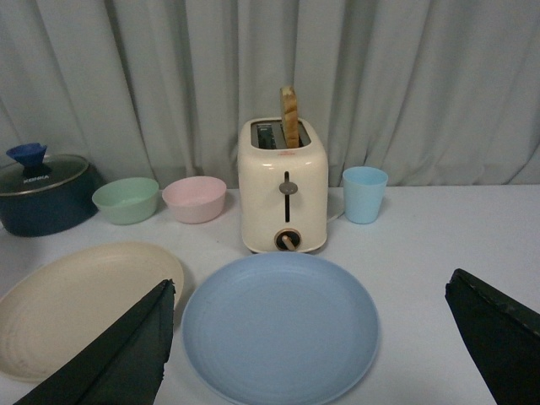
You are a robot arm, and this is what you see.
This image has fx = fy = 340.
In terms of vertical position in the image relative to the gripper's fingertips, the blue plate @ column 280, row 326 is further down.
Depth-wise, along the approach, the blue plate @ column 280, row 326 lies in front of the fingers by 20.3 cm.
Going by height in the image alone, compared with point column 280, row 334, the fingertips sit higher.
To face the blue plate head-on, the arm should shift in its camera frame down.
